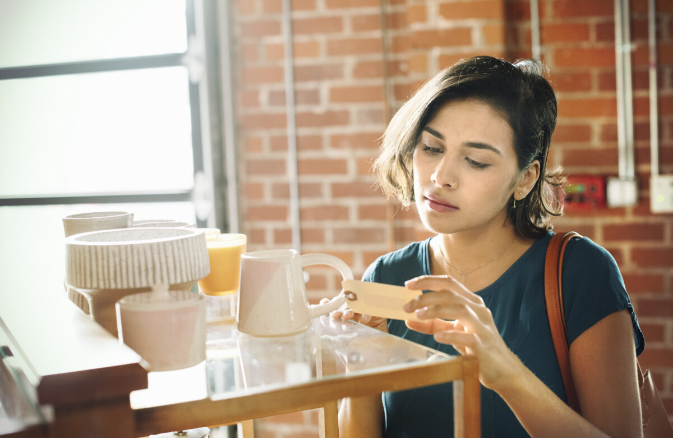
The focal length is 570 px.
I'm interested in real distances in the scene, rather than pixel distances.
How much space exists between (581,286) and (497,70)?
1.47ft

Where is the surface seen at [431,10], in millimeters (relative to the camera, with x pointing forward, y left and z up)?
(1656, -276, 604)

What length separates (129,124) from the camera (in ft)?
6.31

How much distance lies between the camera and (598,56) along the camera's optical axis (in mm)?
1663

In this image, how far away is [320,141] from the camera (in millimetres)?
1820

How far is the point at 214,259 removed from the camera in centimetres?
85

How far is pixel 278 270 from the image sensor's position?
0.71 meters

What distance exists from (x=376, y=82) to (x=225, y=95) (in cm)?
50

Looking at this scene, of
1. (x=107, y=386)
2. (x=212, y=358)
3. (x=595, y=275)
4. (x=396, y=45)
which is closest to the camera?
(x=107, y=386)

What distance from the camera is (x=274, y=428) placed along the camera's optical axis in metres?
1.91

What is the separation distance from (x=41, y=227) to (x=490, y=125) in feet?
5.23

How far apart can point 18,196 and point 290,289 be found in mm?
1645

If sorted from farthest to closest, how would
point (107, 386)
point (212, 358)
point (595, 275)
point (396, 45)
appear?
1. point (396, 45)
2. point (595, 275)
3. point (212, 358)
4. point (107, 386)

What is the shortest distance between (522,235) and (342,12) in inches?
37.8

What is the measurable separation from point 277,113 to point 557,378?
1181 mm

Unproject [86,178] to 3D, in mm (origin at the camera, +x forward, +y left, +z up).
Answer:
(1947, 856, 139)

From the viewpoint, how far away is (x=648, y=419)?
3.51 feet

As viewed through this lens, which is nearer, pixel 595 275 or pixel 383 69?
pixel 595 275

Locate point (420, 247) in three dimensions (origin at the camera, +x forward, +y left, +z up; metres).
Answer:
(1.30, -0.19, -0.06)

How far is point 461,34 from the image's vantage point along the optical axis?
1648 millimetres

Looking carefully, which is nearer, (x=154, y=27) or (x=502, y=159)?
(x=502, y=159)

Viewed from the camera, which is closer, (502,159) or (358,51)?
(502,159)

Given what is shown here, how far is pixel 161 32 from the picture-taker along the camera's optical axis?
73.5 inches
